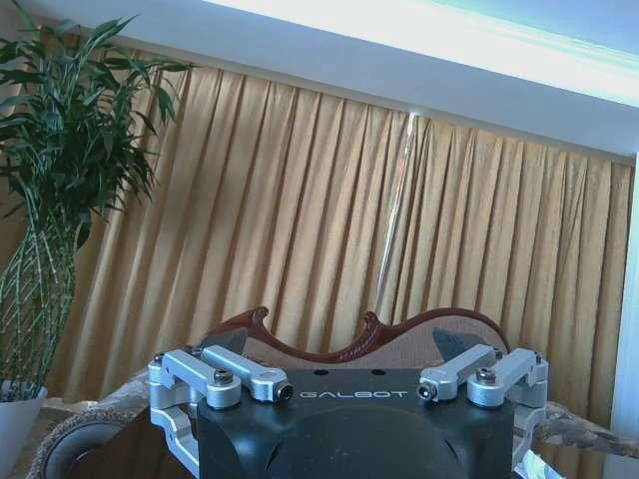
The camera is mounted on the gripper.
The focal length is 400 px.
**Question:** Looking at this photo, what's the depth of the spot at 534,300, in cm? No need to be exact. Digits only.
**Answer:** 275

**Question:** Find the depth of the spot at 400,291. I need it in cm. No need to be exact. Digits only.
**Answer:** 264

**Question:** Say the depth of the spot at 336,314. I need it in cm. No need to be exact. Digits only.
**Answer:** 258

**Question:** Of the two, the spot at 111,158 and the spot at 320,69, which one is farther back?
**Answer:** spot at 320,69

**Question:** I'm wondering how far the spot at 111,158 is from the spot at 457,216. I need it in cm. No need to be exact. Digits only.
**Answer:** 214

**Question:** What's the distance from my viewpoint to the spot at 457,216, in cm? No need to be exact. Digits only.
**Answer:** 274

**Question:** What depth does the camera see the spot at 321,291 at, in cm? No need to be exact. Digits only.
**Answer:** 256

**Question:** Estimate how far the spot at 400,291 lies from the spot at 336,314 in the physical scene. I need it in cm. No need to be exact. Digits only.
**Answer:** 46

